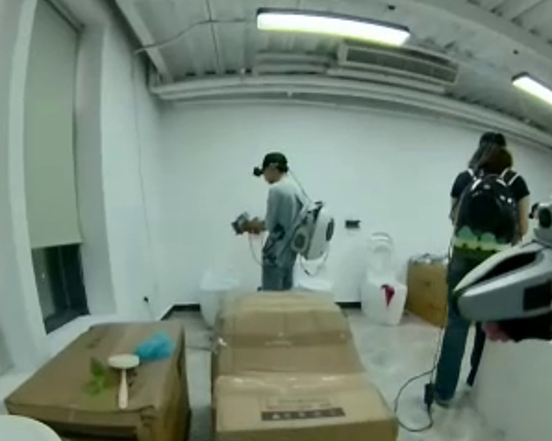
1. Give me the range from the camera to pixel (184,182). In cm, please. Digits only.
317.6
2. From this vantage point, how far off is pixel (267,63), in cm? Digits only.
296.7
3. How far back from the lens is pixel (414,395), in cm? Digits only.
145.5
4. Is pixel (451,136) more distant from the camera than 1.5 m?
Yes
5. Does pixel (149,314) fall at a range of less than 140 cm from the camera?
No
